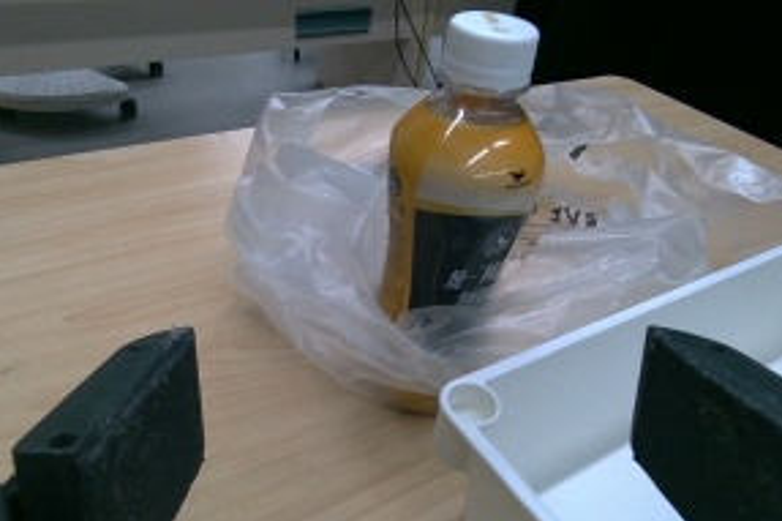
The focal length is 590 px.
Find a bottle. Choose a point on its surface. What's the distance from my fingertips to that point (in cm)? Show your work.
Where the fingertips would meet: at (407, 367), depth: about 11.4 cm
Bottle: at (467, 156), depth: about 19.8 cm
Ahead = object depth - fingertip depth = 19.8 - 11.4 = 8.4 cm
Right of the fingertips: about 2.7 cm
Down from the fingertips: about -6.5 cm
Distance = sqrt(ahead^2 + right^2 + down^2) = sqrt(8.4^2 + 2.7^2 + (-6.5)^2) = 11.0 cm
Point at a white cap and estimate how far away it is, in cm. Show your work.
Position in the image: (491, 39)
Edge pixels: (446, 43), (534, 58)
Size in pixels = sqrt((534 - 446)^2 + (58 - 43)^2) = 89 px
Actual size: about 2.9 cm
Distance from the camera = focal length * actual size / size in pixels = 590 * 2.9 / 89 = 19.2 cm
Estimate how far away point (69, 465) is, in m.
0.063
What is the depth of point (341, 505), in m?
0.244
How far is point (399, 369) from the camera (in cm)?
20.9
